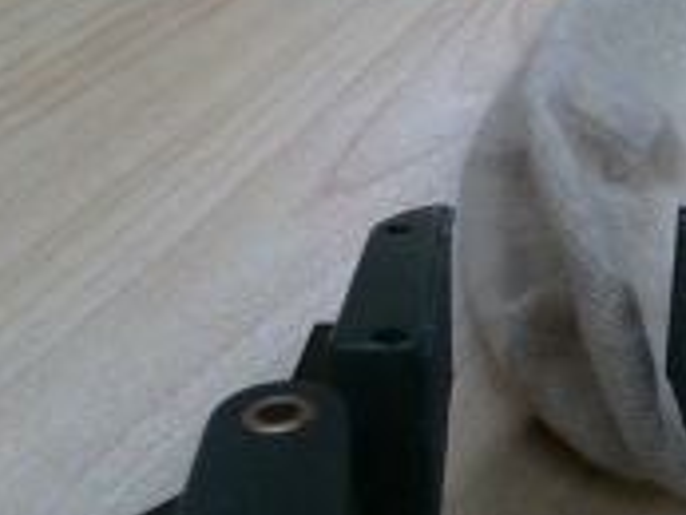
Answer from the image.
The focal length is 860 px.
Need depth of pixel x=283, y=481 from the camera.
about 63 mm
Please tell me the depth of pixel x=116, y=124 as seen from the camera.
about 162 mm
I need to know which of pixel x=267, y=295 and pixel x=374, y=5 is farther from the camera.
pixel x=374, y=5
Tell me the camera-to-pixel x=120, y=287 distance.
about 148 mm
